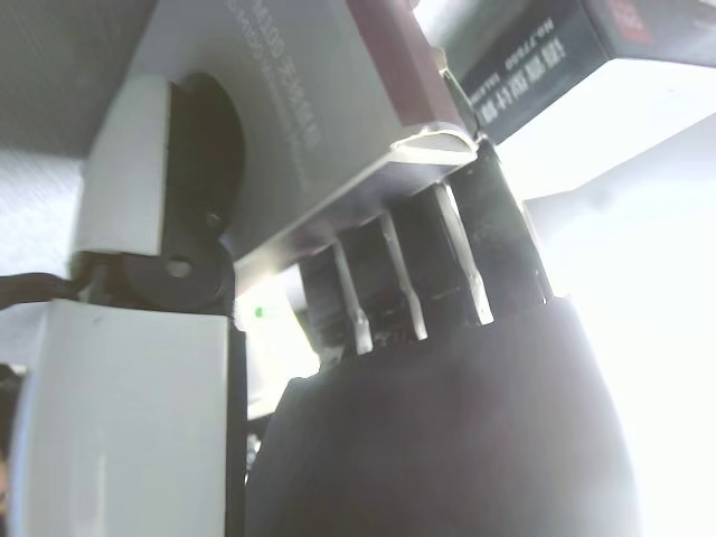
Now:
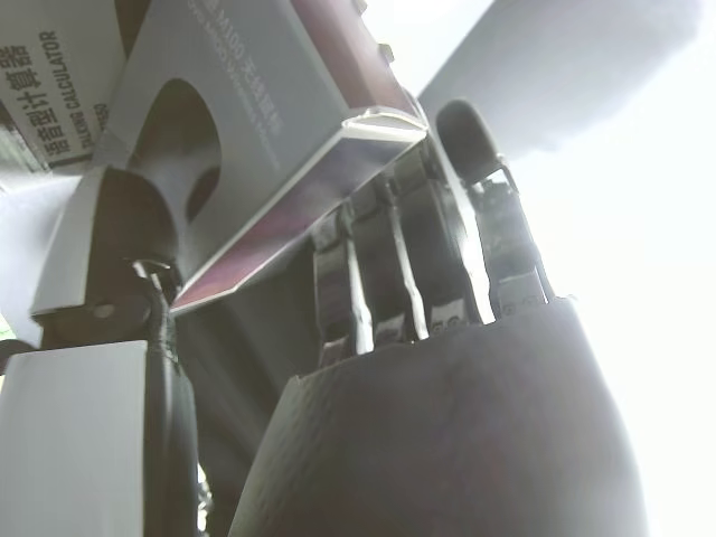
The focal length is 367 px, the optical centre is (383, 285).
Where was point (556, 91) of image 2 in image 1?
[692, 172]
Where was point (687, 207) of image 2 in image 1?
out of view
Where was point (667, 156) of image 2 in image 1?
out of view
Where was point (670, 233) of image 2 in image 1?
out of view
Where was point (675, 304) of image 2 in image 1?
out of view
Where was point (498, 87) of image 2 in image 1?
[638, 162]
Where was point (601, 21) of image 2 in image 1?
out of view
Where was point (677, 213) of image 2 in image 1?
out of view
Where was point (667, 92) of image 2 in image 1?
out of view
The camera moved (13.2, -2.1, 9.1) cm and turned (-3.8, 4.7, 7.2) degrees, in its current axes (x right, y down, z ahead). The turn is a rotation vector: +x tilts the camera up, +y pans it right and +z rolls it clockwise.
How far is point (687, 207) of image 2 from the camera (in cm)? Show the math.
Match in image 1: out of view, so can't triangulate
Depth ≈ 30.5 cm
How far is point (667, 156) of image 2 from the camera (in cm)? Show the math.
Match in image 1: out of view, so can't triangulate
Depth ≈ 29.3 cm
